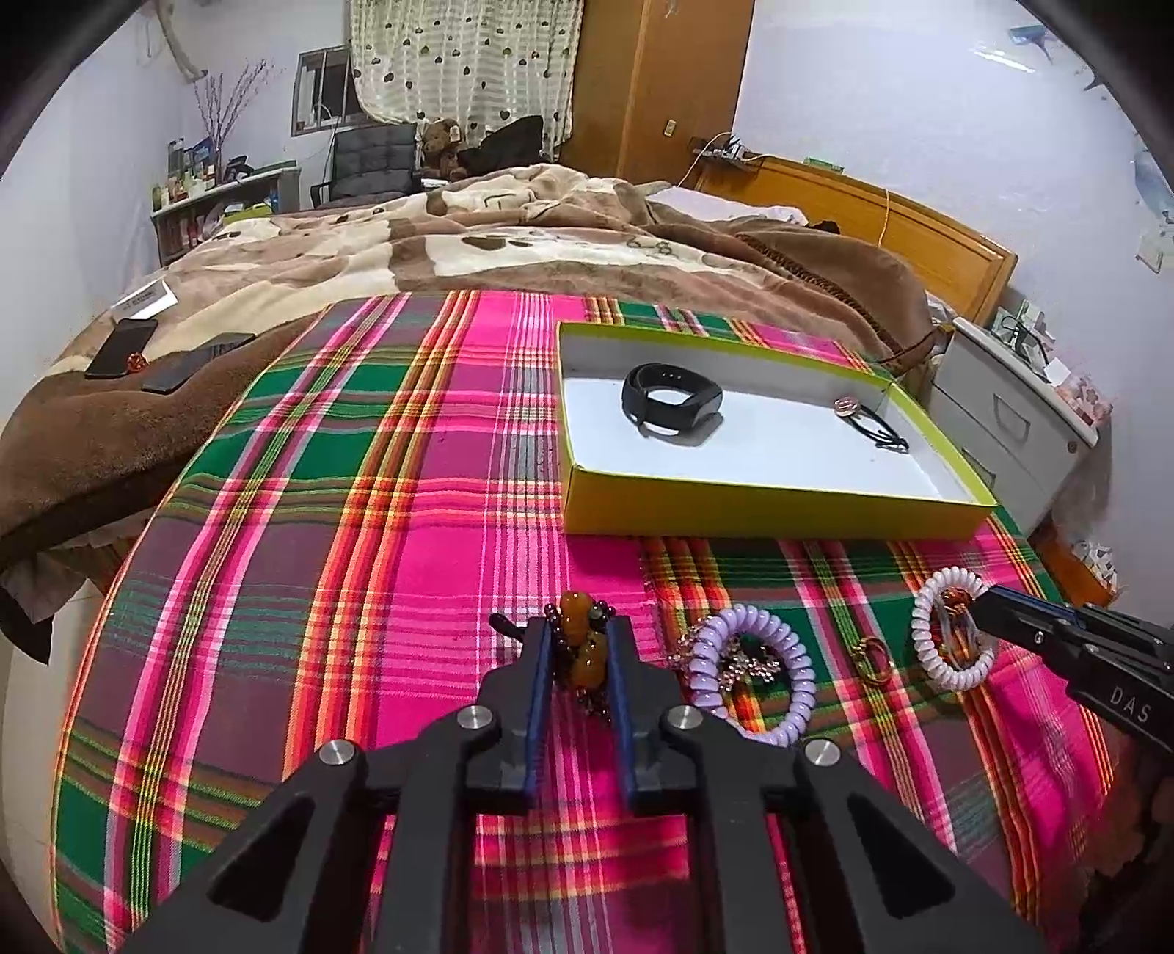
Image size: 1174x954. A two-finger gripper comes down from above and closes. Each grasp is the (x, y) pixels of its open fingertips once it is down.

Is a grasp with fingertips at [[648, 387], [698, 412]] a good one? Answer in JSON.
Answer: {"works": false, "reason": "too_narrow"}

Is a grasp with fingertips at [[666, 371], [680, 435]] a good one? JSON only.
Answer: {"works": false, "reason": "blocked"}

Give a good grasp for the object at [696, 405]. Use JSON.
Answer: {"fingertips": [[607, 385], [732, 423]]}

